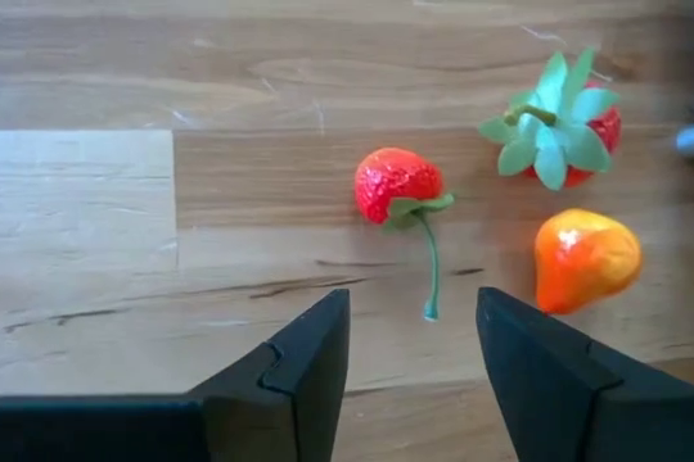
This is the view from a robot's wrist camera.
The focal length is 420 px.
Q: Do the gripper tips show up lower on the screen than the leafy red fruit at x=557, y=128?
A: yes
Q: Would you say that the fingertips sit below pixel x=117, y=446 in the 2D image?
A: no
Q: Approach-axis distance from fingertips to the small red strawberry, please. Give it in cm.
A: 2.7
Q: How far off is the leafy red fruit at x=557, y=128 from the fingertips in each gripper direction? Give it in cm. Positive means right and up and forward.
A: [+4.2, +4.1, +3.0]
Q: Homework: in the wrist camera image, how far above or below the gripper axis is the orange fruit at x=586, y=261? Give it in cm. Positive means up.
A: +0.3
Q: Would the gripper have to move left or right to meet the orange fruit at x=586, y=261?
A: right
